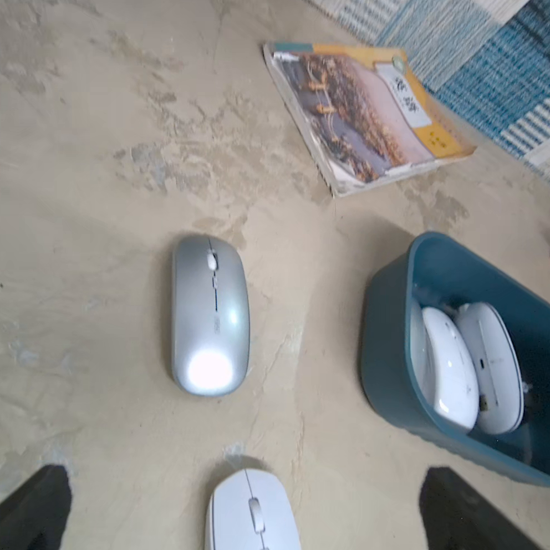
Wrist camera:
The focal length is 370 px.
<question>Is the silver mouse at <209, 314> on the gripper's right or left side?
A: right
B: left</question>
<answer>B: left</answer>
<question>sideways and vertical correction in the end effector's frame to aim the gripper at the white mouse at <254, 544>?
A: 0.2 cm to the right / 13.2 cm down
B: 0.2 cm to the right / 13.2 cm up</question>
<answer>A: 0.2 cm to the right / 13.2 cm down</answer>
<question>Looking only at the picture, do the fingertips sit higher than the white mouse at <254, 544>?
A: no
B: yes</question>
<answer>B: yes</answer>
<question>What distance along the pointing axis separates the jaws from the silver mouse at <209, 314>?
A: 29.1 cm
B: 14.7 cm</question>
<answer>B: 14.7 cm</answer>
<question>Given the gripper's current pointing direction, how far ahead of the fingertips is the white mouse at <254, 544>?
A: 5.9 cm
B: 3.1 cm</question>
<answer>A: 5.9 cm</answer>
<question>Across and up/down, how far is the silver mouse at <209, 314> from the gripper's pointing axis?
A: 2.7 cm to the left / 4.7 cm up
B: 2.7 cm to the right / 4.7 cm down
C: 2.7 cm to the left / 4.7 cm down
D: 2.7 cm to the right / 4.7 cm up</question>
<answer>C: 2.7 cm to the left / 4.7 cm down</answer>
